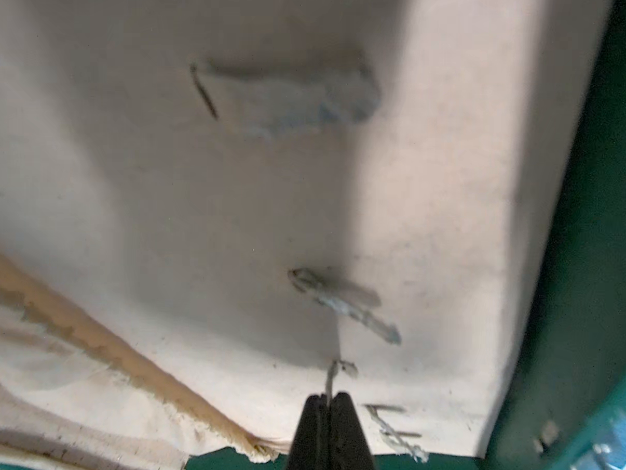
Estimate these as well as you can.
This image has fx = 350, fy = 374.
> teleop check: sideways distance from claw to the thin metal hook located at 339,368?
Lining my fingers up with the thin metal hook located at 339,368 takes a sideways move of 0.3 centimeters right.
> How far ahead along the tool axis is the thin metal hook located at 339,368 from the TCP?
Depth-wise, along the approach, the thin metal hook located at 339,368 lies in front of the fingers by 1.1 centimeters.
